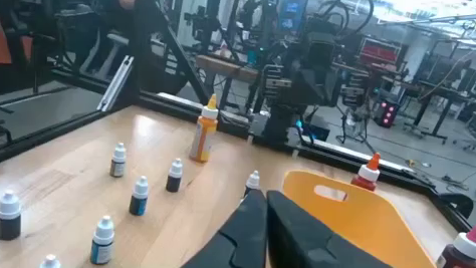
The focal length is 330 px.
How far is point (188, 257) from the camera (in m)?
0.347
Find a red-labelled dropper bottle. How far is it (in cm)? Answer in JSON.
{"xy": [461, 256], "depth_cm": 34.4}
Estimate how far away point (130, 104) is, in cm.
77.9
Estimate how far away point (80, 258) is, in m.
0.307
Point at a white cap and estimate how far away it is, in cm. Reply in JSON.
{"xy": [10, 202], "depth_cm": 28.6}
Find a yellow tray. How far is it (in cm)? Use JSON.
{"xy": [363, 217], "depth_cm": 45.1}
